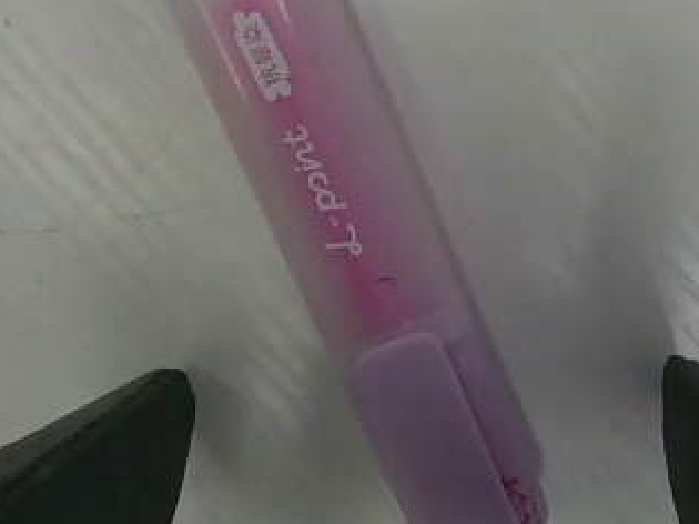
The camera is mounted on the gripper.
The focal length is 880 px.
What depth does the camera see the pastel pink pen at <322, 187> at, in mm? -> 131 mm.
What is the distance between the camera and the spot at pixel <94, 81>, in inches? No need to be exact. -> Approximately 6 in.
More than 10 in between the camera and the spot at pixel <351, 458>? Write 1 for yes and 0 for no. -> 0
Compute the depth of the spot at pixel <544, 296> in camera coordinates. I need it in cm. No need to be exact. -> Close to 14 cm.
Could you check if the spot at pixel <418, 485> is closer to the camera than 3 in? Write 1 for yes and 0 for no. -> 0
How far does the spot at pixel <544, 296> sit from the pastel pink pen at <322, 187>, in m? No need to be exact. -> Approximately 0.04 m.
